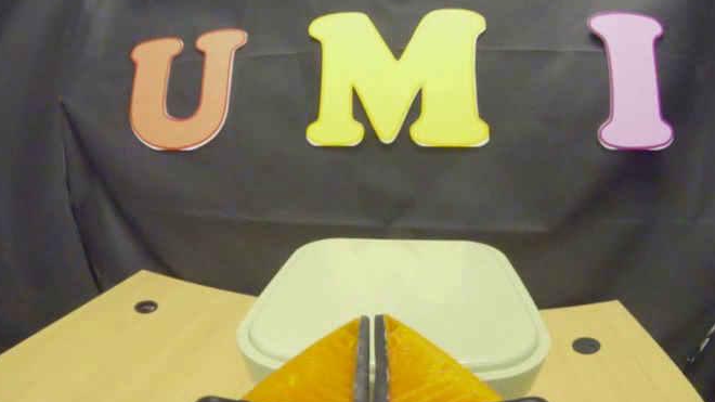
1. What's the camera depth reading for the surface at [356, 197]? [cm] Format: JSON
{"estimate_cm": 67.8}
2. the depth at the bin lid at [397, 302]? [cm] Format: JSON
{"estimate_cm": 23.2}
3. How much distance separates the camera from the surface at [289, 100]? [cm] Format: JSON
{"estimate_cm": 65.5}
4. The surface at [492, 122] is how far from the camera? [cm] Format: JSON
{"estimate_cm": 58.3}
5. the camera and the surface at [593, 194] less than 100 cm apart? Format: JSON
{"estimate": true}
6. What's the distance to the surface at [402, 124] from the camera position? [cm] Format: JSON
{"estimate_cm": 62.8}
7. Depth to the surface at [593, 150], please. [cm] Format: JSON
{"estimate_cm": 51.9}
